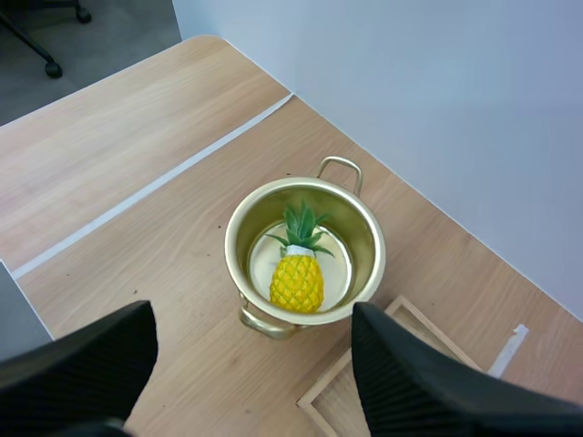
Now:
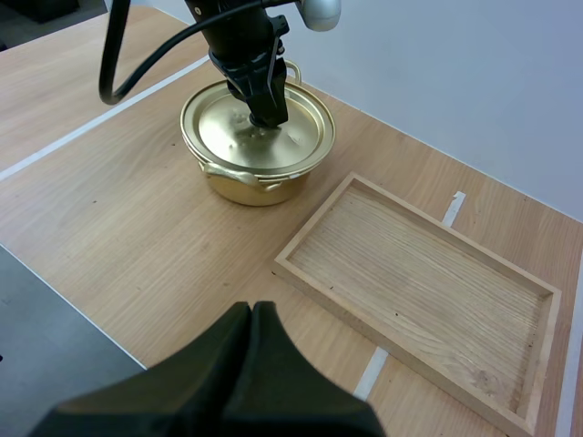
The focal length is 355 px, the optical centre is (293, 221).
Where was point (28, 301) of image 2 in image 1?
hidden
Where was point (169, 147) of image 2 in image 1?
[215, 229]
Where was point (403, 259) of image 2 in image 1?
hidden
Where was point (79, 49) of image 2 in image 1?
[143, 93]
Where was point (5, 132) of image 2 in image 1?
[64, 195]
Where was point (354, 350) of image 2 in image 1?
out of view
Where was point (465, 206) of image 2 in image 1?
[524, 346]
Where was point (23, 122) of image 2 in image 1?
[81, 184]
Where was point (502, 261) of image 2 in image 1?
out of view
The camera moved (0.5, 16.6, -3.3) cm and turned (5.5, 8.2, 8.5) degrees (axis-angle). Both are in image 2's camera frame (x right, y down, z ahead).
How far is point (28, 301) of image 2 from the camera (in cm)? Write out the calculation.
In image 1: hidden, so can't triangulate
Estimated depth ~ 103.2 cm
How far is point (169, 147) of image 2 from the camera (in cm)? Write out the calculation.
In image 1: (215, 229)
Lens distortion: small
Without the rotation = (215, 229) rotated by (-5.5, -8.2, -8.5) degrees = (164, 280)
Disparity in y = 280 - 147 = 133 px
Pixels from centre = 280 - 221 = 59 px
Depth = (focal length * move down - pixels from centre * move ahead) / disparity = (355 * 16.6 - 59 * (-3.3)) / 133 = (5893 - (-194.7)) / 133 = 6087.7 / 133 = 45.8 cm
